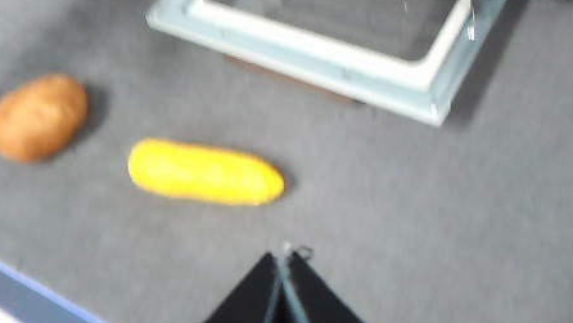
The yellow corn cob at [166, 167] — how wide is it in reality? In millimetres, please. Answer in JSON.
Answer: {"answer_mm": 44}
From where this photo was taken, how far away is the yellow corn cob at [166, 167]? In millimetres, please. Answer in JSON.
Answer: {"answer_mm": 467}
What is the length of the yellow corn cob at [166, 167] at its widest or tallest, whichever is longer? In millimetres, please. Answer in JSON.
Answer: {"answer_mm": 131}
